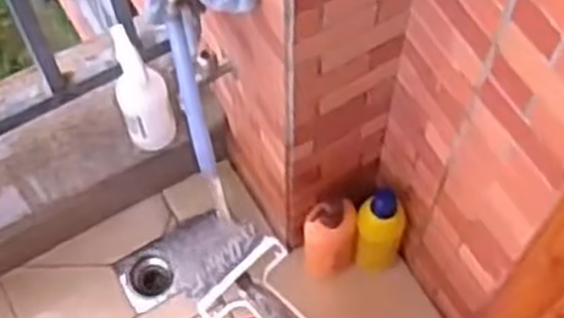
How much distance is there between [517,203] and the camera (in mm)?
1009

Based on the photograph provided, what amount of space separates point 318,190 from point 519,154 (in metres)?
0.449

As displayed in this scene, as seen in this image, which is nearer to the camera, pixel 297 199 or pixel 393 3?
pixel 393 3

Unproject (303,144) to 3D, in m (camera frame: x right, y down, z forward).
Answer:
(0.028, -0.018, 1.172)

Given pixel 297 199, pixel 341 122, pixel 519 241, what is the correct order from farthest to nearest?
1. pixel 297 199
2. pixel 341 122
3. pixel 519 241

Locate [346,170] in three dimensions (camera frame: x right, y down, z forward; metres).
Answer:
(0.096, 0.017, 1.354)

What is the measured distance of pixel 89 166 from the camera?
4.772 ft

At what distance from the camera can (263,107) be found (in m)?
1.192

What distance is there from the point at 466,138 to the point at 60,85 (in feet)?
2.033

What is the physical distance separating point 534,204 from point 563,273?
84 mm

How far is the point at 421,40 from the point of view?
3.412 ft

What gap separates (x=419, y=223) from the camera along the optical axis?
1345 millimetres

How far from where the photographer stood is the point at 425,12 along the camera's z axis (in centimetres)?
99.6

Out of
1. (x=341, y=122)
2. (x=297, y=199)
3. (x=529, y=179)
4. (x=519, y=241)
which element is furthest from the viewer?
(x=297, y=199)

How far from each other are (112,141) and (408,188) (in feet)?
1.575

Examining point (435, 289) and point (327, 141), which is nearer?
point (327, 141)

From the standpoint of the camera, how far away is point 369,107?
1.219 m

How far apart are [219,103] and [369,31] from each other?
1.550 ft

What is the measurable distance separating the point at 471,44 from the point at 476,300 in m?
0.483

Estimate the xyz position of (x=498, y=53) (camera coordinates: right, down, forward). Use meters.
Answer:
(0.214, -0.104, 0.885)

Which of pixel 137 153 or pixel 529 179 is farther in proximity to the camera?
pixel 137 153

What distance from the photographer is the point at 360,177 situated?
1.439 metres

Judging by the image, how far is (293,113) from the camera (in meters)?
1.073
